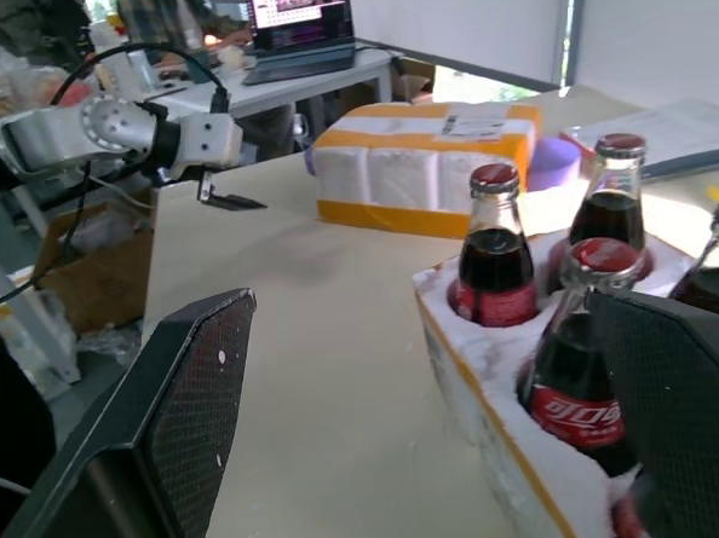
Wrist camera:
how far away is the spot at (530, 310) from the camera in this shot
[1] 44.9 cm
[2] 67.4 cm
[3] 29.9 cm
3
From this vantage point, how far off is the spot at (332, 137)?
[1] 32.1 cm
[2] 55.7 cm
2
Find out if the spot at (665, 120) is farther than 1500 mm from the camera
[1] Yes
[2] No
2
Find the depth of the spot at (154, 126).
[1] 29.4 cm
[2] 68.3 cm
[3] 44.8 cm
3
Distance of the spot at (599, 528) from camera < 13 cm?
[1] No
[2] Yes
1
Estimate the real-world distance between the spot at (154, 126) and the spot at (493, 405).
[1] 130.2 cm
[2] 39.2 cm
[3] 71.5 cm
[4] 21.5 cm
2
